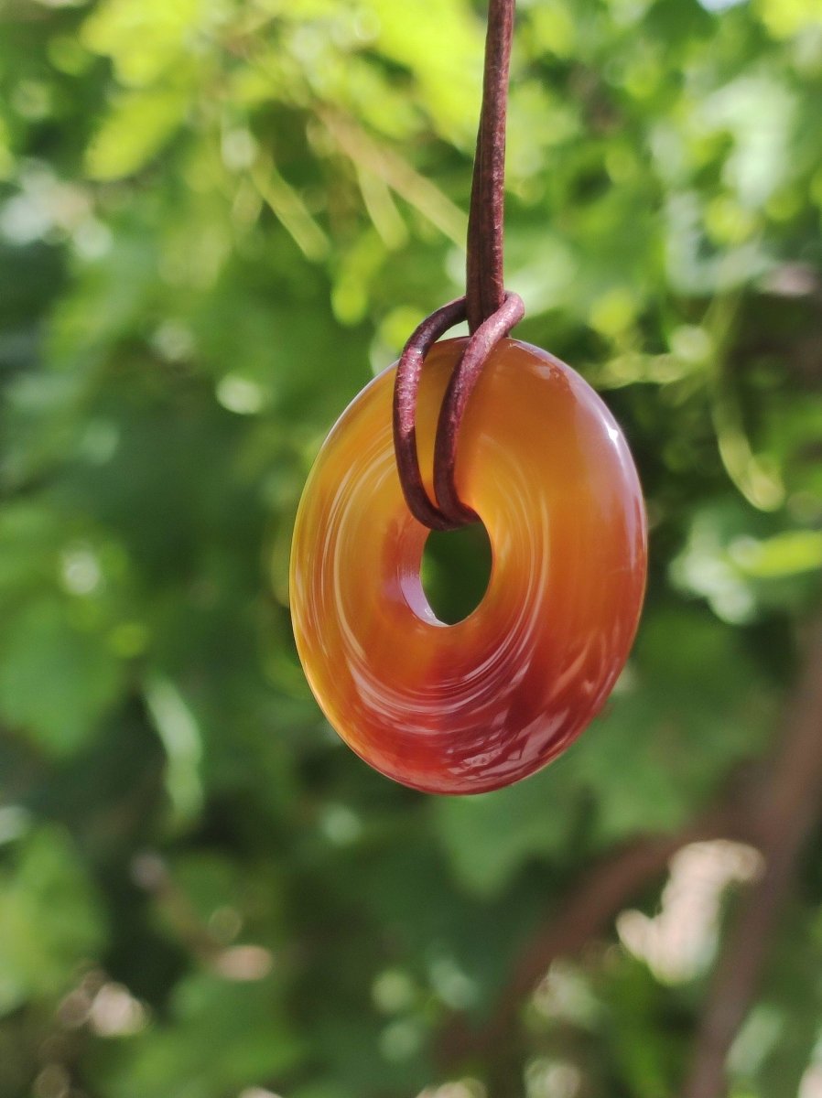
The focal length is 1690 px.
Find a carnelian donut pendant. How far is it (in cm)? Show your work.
Position in the image: (525, 605)
Edges: (414, 786), (535, 348)
Apparent size = sqrt((535 - 414)**2 + (786 - 348)**2) = 454 px
Real size ~ 3.9 cm
Depth = focal length * real size / apparent size = 1690 * 3.9 / 454 = 14.5 cm
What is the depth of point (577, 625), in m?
0.141
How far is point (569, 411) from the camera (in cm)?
14.4
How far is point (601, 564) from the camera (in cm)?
14.2
